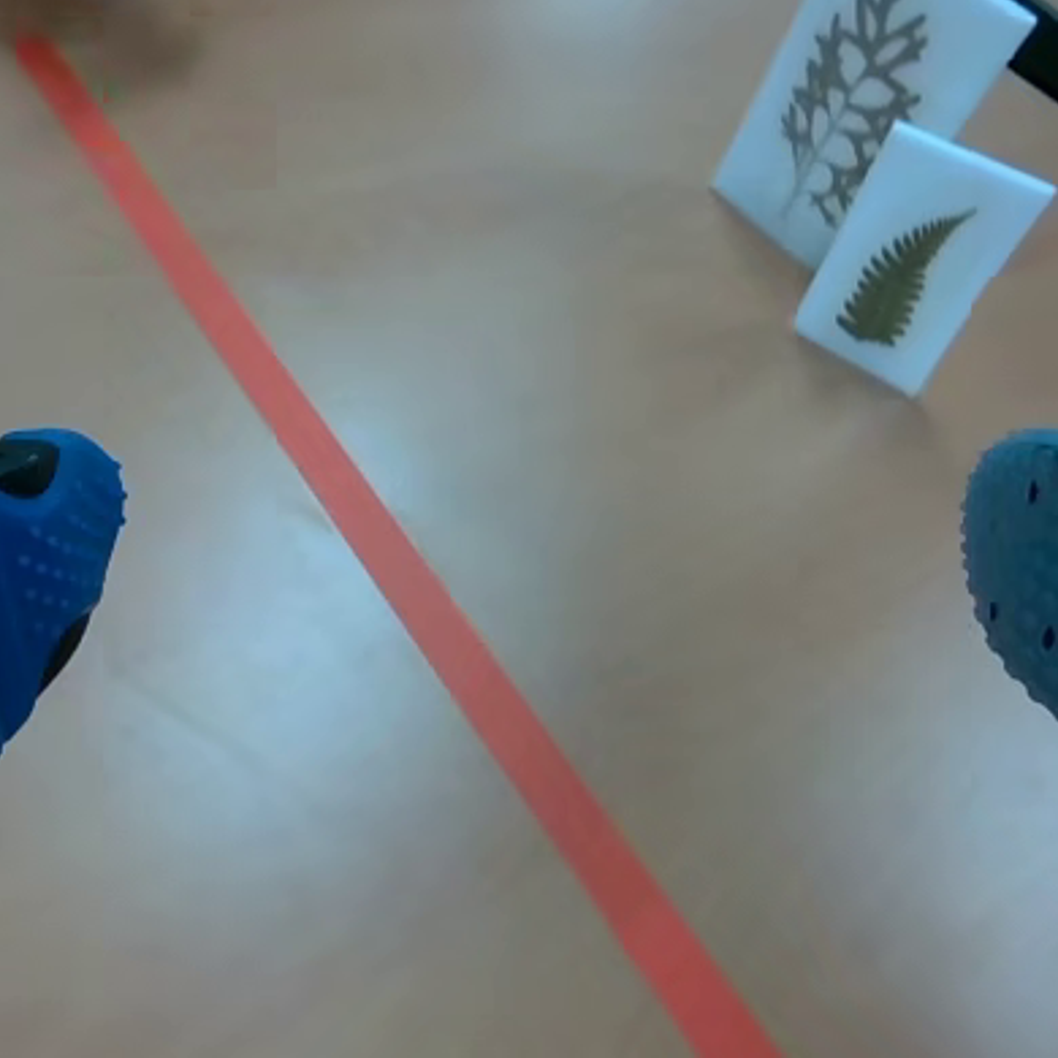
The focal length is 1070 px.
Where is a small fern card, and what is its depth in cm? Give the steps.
Position in the image: (918, 256)
Edge pixels: (846, 220), (981, 290)
Size in pixels = sqrt((981 - 846)^2 + (290 - 220)^2) = 152 px
True size ≈ 6.2 cm
Distance from the camera = focal length * true size / size in pixels = 1070 * 6.2 / 152 = 43.6 cm
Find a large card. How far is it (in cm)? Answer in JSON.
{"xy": [864, 82], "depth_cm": 46.6}
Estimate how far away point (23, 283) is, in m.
0.411
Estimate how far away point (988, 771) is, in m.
0.360
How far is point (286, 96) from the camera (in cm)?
52.3
